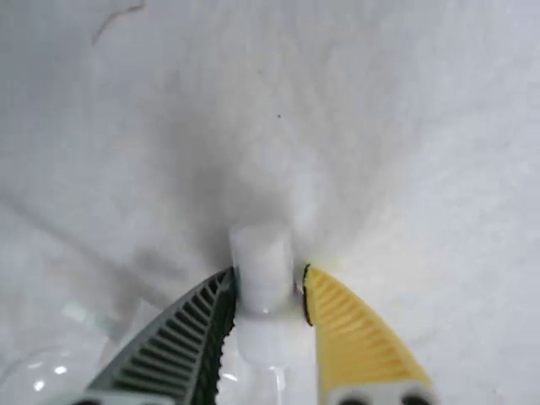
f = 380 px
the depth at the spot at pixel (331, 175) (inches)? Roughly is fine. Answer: About 5 inches
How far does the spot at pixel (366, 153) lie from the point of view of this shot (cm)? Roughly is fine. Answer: About 11 centimetres
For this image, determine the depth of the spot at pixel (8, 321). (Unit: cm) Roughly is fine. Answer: About 13 centimetres
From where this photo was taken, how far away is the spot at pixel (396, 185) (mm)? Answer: About 120 millimetres
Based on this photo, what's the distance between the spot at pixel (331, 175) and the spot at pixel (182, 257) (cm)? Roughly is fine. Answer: About 5 centimetres
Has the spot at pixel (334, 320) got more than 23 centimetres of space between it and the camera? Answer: No
